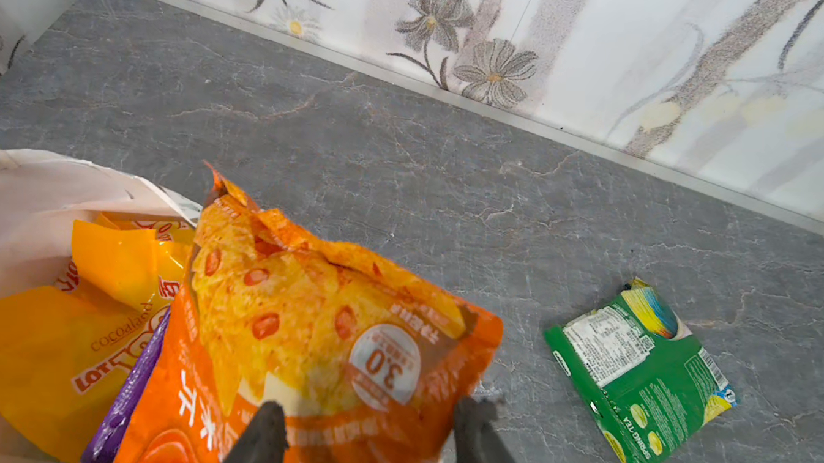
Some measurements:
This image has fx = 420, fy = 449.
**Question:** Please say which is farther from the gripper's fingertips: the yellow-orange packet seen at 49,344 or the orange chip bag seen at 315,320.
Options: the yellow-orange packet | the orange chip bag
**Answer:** the yellow-orange packet

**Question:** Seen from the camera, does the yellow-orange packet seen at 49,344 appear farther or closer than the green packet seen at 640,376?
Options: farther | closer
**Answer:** closer

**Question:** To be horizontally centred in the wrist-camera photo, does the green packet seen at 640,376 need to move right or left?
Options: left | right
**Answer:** left

